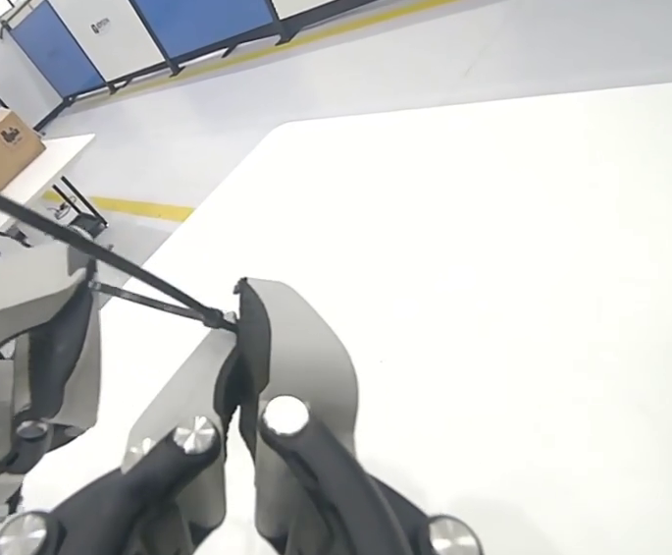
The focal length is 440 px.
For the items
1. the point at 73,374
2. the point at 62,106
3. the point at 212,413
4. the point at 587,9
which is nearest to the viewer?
the point at 212,413

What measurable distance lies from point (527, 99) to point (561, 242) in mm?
182

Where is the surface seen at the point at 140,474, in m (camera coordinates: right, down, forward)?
(-0.035, 0.036, 0.071)

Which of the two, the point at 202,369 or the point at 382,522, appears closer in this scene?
the point at 382,522

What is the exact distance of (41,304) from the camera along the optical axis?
0.10 meters

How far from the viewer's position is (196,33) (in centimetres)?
325.1

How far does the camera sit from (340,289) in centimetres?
38.2

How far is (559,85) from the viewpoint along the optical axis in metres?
1.55

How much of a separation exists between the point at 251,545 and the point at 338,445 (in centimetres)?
24.1

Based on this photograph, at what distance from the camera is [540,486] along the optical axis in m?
0.24

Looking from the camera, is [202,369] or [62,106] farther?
[62,106]

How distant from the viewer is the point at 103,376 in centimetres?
42.9

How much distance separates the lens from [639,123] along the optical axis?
1.209 feet

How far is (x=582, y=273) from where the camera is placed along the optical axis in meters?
0.31

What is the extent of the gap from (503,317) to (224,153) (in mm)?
2142

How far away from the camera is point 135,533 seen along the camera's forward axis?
0.212 ft

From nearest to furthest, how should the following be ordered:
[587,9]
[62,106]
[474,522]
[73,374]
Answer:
[73,374], [474,522], [587,9], [62,106]

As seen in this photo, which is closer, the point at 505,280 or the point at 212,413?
the point at 212,413

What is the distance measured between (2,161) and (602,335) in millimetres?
1898

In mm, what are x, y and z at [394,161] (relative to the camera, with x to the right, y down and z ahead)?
(54, -115, 467)

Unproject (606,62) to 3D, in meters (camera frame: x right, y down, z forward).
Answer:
(0.807, -0.647, 1.535)

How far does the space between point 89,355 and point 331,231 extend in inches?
13.06

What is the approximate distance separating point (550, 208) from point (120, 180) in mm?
2806
